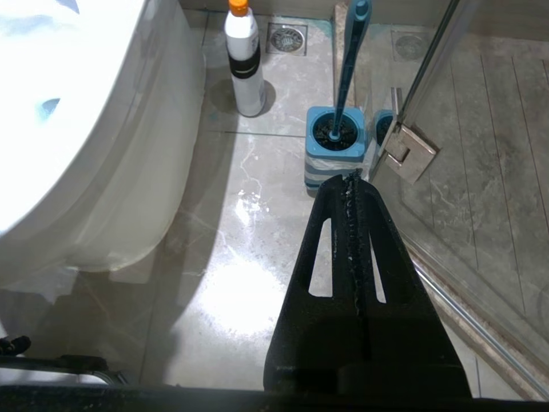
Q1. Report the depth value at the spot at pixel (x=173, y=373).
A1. ~656 millimeters

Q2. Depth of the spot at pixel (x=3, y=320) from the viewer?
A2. ~708 millimeters

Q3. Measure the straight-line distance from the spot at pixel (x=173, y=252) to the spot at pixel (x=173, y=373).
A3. ~216 millimeters

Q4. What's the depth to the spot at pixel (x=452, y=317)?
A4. ~630 millimeters

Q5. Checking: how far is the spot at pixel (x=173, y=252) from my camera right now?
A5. ~734 millimeters

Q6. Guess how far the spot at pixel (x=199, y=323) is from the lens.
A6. ~685 millimeters

